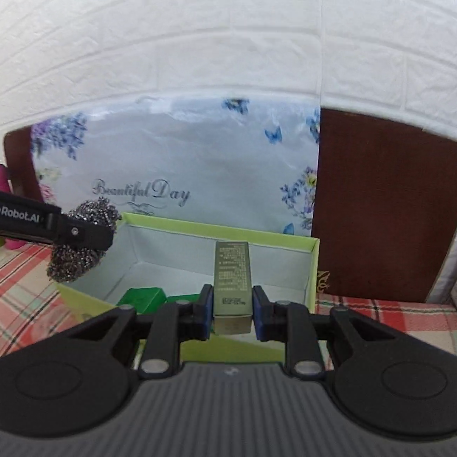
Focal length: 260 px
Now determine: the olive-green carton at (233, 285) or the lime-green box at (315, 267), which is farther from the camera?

The lime-green box

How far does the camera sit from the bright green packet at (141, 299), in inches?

11.4 in

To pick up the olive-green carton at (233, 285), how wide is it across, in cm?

2.0 cm

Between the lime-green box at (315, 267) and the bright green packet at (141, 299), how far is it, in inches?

7.9 in

